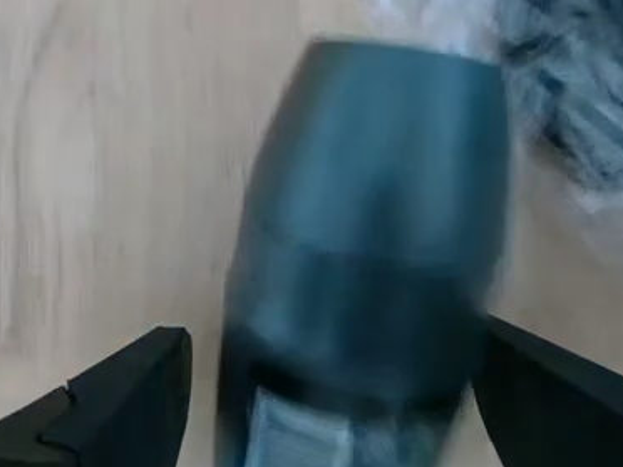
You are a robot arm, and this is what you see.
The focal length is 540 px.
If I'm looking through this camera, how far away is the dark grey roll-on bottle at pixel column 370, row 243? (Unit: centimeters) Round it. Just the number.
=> 8
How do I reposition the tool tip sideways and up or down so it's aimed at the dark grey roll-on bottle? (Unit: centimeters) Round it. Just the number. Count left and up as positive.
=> 0, 3
